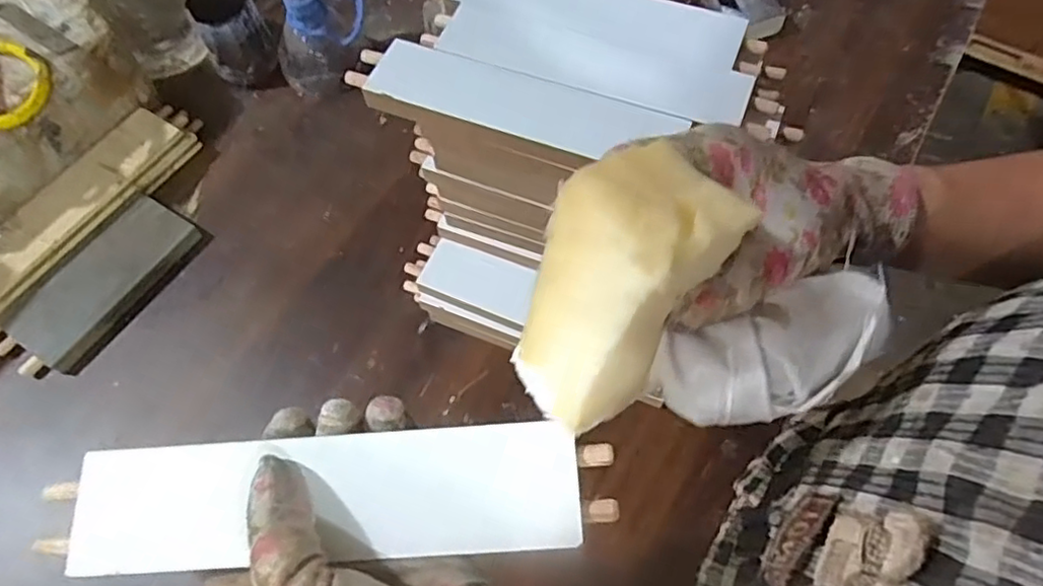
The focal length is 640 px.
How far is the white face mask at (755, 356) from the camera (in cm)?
24.3
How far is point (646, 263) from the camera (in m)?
0.210
